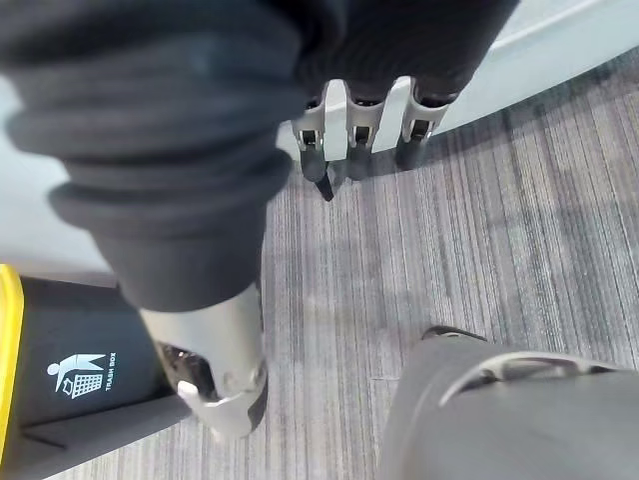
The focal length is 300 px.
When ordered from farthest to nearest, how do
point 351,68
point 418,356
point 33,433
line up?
point 33,433 → point 418,356 → point 351,68

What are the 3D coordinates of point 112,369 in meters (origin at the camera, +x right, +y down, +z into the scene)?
(-0.361, 0.214, 0.543)

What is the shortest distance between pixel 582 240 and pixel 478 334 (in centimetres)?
22.6

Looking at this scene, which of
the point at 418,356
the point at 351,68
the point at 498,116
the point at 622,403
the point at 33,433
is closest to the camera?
the point at 351,68

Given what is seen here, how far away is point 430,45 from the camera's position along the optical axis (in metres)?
0.06

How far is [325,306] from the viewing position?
0.65 meters

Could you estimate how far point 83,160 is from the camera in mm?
44

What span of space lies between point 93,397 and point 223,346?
609 millimetres

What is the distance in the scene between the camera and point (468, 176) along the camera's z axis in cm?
59.0

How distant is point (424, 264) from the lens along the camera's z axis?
0.58 metres

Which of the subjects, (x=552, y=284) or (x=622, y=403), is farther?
(x=552, y=284)

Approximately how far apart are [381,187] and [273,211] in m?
0.28

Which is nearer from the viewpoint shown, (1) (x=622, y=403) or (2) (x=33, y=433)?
(1) (x=622, y=403)

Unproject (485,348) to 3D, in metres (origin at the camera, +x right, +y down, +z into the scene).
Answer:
(0.110, 0.062, 0.191)

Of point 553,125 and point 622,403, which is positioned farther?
point 553,125

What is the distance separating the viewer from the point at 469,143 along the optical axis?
606 mm

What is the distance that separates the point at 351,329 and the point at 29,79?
23.98 inches

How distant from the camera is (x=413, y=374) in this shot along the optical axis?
22.8 cm

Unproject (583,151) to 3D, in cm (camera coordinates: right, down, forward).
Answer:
(47.3, -17.3, 51.8)

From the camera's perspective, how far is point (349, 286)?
634mm

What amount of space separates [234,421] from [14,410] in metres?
0.53

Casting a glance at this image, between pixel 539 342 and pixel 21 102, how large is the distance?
0.62 metres

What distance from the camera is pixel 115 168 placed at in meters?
0.04
